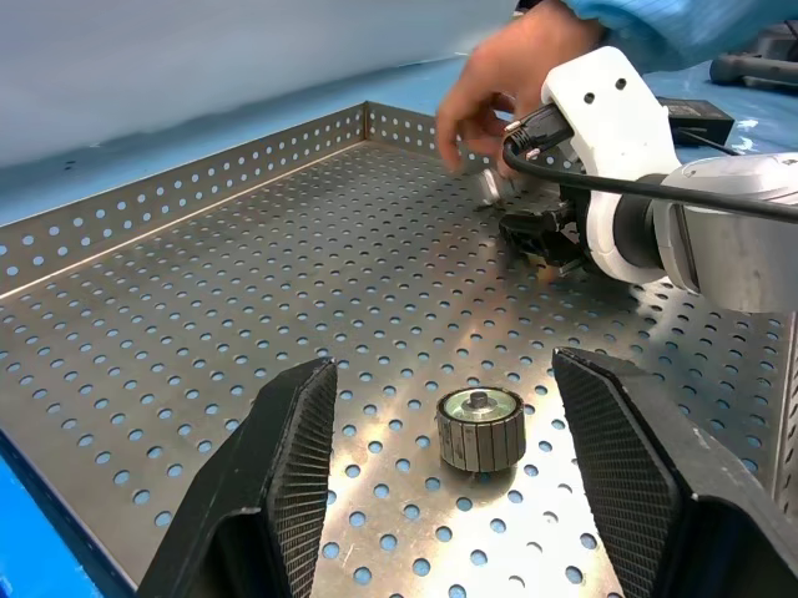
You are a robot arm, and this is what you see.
- Tell me if the roller would slide into a 8.3 centimeters opening without touching the sides.
= Yep.
- Estimate how far from the lens the roller is. [centimeters] Digits only.
= 19.3
